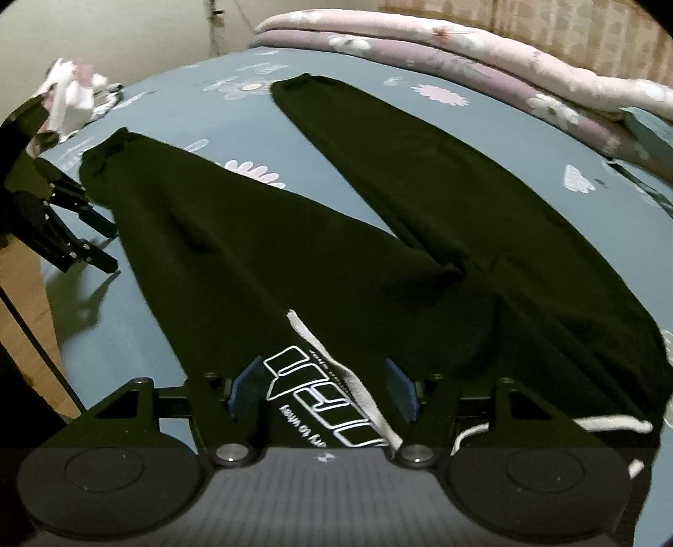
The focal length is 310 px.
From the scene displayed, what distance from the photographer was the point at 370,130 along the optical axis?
46.1 cm

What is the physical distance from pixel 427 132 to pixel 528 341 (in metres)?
0.392

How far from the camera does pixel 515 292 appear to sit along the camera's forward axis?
0.248 metres

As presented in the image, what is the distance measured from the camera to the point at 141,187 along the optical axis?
14.06 inches

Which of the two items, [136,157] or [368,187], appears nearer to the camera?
[368,187]

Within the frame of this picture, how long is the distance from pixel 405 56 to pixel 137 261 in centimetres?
103.4

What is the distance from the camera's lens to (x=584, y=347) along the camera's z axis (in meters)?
0.200

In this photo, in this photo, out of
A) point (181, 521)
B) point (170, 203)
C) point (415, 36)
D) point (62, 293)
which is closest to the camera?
point (181, 521)

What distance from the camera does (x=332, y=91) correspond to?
575 millimetres

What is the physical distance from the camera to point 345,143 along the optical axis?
1.394ft

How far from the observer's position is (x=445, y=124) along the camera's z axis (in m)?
0.505

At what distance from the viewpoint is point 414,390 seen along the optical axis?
0.093 meters

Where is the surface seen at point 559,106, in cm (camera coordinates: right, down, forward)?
(65.3, -51.7, 59.1)

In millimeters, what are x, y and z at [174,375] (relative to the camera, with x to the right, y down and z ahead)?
(-116, 65, 209)

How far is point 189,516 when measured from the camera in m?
0.037

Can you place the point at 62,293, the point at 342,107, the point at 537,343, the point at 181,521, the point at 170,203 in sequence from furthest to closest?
the point at 342,107
the point at 170,203
the point at 62,293
the point at 537,343
the point at 181,521

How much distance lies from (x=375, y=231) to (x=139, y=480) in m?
0.270

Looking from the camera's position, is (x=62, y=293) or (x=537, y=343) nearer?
(x=537, y=343)

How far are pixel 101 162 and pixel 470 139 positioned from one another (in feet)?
2.134

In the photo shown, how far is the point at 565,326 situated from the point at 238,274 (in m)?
0.302

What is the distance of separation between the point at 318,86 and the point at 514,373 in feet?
2.176

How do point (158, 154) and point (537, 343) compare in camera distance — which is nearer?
point (537, 343)

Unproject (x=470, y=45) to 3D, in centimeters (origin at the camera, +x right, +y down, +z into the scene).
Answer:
(43.7, -75.1, 67.2)
